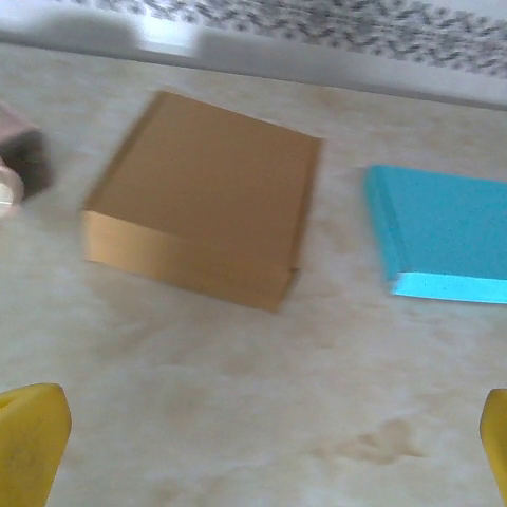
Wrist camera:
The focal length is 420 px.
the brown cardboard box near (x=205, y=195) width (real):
150 mm
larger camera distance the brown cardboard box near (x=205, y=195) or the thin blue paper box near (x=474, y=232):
The thin blue paper box
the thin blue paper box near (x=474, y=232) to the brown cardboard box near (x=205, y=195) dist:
243 mm
